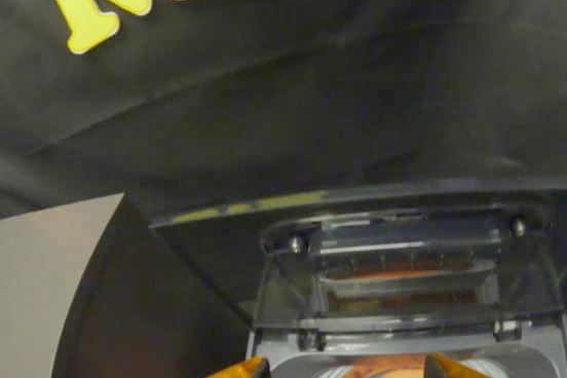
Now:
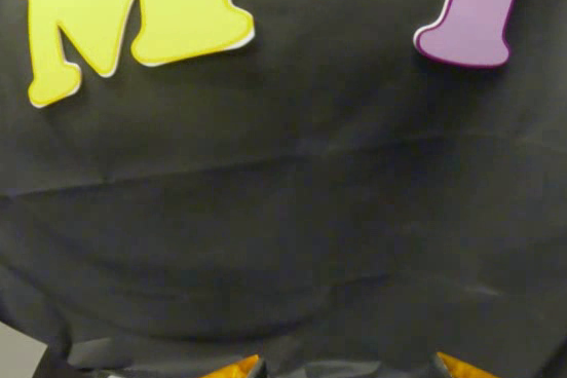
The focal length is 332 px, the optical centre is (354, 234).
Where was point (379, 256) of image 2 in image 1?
[403, 134]
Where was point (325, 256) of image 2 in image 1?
[354, 137]
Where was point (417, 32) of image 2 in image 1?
out of view
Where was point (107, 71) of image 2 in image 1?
[143, 10]
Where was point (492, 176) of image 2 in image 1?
[490, 55]
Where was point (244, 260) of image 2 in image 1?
[283, 150]
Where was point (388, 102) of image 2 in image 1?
[386, 0]
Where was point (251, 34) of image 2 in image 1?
out of view
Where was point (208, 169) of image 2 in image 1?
[242, 71]
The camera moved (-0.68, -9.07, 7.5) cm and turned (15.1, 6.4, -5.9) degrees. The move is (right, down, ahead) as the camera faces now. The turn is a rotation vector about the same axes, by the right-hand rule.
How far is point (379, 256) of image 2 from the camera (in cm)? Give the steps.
Same point in image 1: (403, 134)
Lens distortion: too large to triangulate
Depth ≈ 57.7 cm
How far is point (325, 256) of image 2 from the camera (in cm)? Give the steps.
Same point in image 1: (354, 137)
Lens distortion: too large to triangulate
Depth ≈ 56.2 cm
